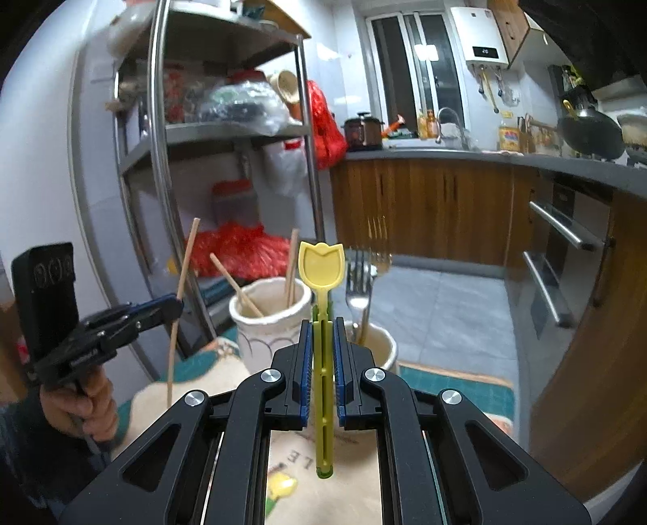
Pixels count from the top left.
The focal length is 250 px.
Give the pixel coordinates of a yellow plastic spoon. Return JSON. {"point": [322, 267]}
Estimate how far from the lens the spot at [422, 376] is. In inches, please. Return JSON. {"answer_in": 10.6}
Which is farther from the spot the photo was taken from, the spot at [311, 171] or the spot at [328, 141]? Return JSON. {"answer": "spot at [328, 141]"}
